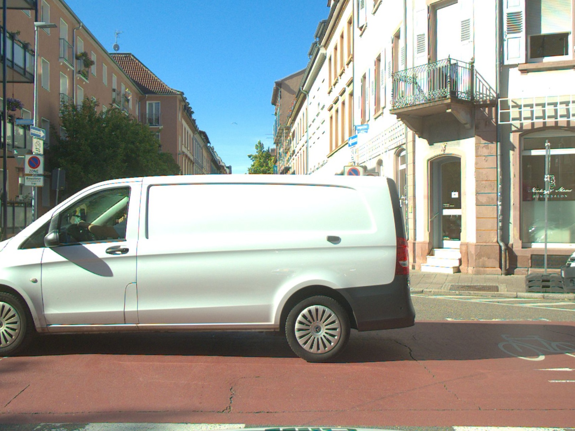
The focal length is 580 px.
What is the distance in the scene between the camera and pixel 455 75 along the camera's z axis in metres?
14.6

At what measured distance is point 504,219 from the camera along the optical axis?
14.8 metres

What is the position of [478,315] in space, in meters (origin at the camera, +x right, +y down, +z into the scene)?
(2.90, 1.45, 8.87)

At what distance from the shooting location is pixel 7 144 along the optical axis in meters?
19.5

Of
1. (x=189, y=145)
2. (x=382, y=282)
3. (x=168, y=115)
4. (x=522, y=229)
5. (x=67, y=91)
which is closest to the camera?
(x=382, y=282)

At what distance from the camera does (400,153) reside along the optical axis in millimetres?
19019

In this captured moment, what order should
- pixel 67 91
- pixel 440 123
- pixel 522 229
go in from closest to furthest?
pixel 522 229
pixel 440 123
pixel 67 91

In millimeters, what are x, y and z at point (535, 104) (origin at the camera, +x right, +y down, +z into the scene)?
(6171, -2641, 14525)

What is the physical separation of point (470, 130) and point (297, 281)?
1072 centimetres

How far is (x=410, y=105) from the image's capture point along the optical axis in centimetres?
1539

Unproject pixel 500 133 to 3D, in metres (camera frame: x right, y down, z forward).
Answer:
(5.39, -1.98, 14.71)

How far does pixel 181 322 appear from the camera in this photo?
6.06 meters

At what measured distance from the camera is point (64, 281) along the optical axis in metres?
6.13

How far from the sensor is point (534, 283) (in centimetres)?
1209

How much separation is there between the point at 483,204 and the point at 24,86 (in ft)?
68.5

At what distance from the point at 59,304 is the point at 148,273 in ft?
3.47

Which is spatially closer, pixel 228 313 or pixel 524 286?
pixel 228 313

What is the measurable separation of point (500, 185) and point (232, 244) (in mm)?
10691

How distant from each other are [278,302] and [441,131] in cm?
1127

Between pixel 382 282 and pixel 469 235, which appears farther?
pixel 469 235

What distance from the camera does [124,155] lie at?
92.1 ft

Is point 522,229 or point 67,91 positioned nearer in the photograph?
point 522,229

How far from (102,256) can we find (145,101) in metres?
50.0
